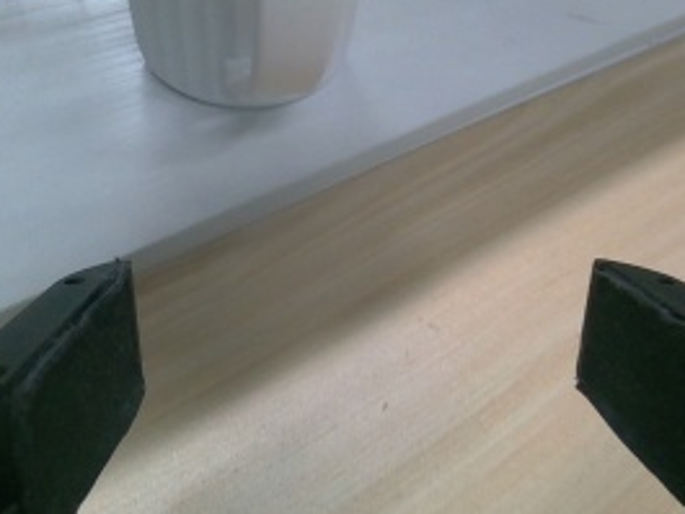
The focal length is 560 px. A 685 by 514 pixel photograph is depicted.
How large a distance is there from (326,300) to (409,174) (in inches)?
2.63

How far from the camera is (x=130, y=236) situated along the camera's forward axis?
163mm

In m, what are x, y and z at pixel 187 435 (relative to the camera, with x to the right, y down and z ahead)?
(-0.041, 0.047, 0.146)

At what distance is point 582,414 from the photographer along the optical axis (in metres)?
0.17

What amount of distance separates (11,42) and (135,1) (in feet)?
0.22

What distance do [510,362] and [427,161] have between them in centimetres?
8.5

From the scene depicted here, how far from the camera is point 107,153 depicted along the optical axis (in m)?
0.18

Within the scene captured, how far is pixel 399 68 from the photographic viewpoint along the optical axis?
23.2cm

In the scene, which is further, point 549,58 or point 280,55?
point 549,58

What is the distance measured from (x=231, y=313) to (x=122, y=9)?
150 millimetres

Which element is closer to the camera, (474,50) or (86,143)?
(86,143)

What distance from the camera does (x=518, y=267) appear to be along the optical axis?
19.9 cm

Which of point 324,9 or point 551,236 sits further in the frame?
point 551,236

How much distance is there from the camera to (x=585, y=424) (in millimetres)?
168

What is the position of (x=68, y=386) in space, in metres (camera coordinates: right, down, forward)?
(-0.036, 0.017, 0.070)

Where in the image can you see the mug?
[246,14]

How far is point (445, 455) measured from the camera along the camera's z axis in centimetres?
15.6

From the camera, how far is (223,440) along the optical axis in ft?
0.48
